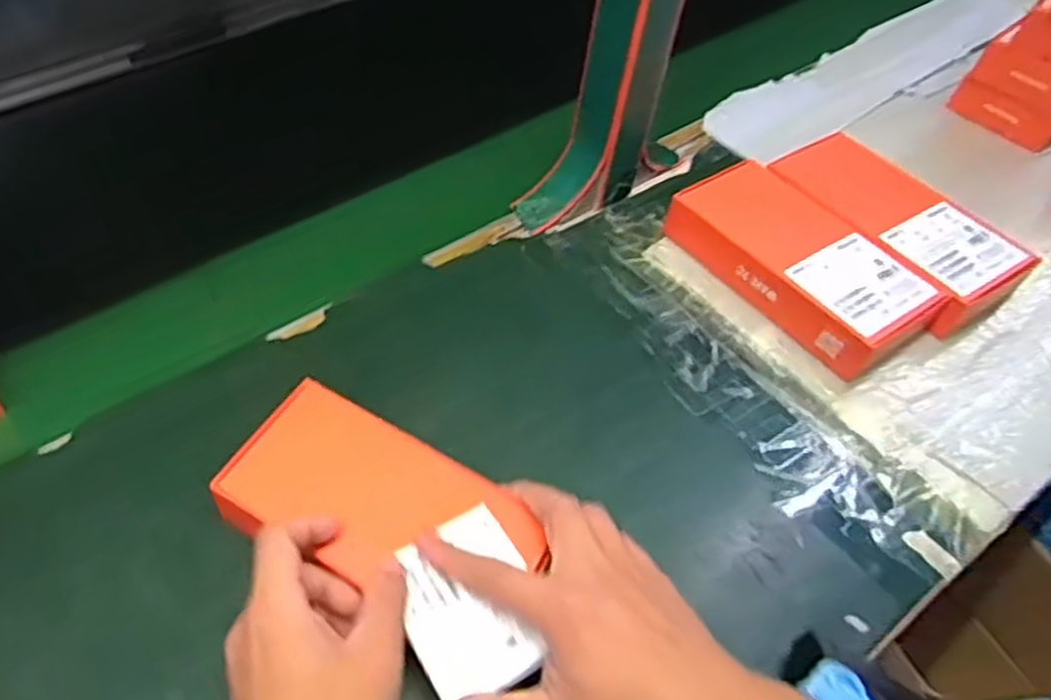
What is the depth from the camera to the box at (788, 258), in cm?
61.9
